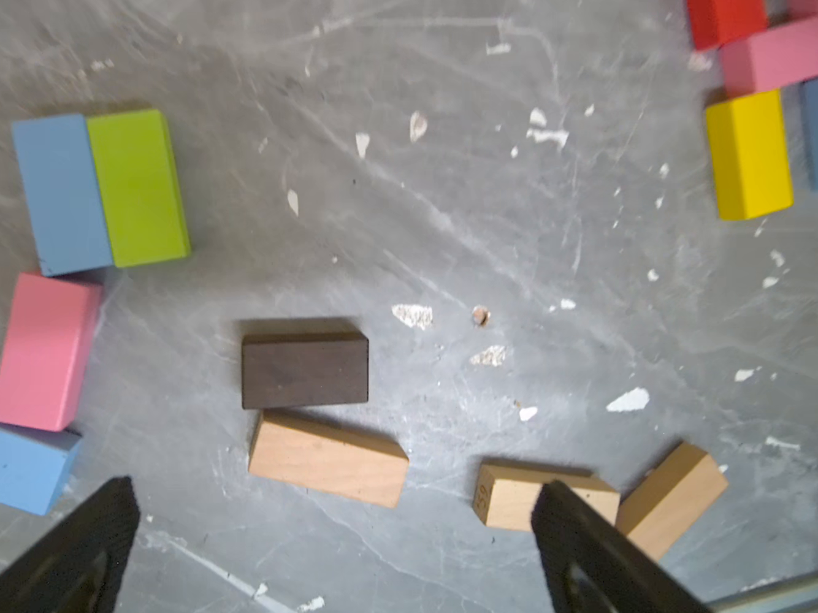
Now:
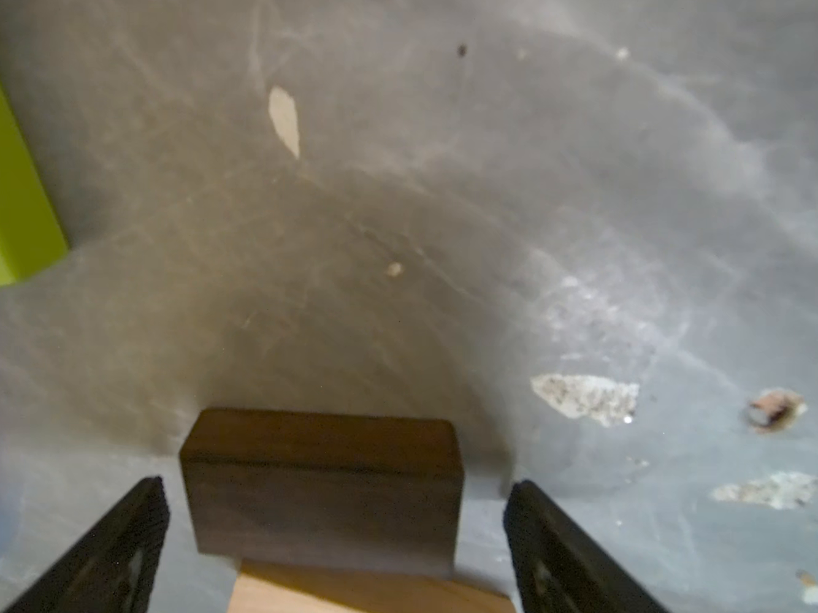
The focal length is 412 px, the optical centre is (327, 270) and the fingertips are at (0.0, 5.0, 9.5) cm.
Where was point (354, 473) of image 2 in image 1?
[323, 343]
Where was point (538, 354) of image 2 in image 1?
[392, 295]
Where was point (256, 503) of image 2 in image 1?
[277, 367]
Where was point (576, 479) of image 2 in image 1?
[417, 360]
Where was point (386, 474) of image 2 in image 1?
[337, 342]
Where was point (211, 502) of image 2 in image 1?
[255, 370]
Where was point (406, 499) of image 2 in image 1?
[347, 354]
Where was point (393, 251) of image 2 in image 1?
[334, 252]
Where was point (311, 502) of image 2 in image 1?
[304, 362]
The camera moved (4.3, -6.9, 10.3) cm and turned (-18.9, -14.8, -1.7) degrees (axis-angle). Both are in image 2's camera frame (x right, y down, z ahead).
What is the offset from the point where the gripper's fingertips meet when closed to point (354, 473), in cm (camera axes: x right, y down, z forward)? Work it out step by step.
Match in image 1: (323, 343)
Lens distortion: small
With the camera's turn undone = (323, 343) rotated by (18.9, 14.8, 1.7) degrees = (432, 207)
Parallax in y = 207 - 473 = -266 px
Pixels from centre = 207 - 270 = -63 px
Depth = (focal length * move down - pixels from centre * move ahead) / parallax = (412 * (-6.9) - (-63) * 10.3) / (-266) = (-2842.8 - (-648.9)) / (-266) = -2193.9 / (-266) = 8.2 cm
Right of the camera: about 0.5 cm
Down from the camera: about 3.8 cm
From the fingertips = (right, down, depth) - fingertips = (0.5, 3.8, 8.2) - (0.0, 5.0, 9.5) = (0.5, -1.2, -1.3) cm
Between the fingers? maybe
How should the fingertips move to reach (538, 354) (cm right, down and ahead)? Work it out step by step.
Match in image 1: (392, 295)
Lens distortion: small
With the camera's turn undone = (392, 295) rotated by (18.9, 14.8, 1.7) degrees = (515, 156)
Parallax in y = 156 - 354 = -198 px
Pixels from centre = 156 - 270 = -114 px
Depth = (focal length * move down - pixels from centre * move ahead) / parallax = (412 * (-6.9) - (-114) * 10.3) / (-198) = (-2842.8 - (-1174.2)) / (-198) = -1668.6 / (-198) = 8.4 cm
Right of the camera = (x - centre x) * depth / focal length = (538 - 327) * 8.4 / 412 = 4.3 cm
Down from the camera = (y - centre y) * depth / focal length = (354 - 270) * 8.4 / 412 = 1.7 cm
From the fingertips = (right, down, depth) - fingertips = (4.3, 1.7, 8.4) - (0.0, 5.0, 9.5) = (4.3, -3.3, -1.1) cm
Between the fingers? no
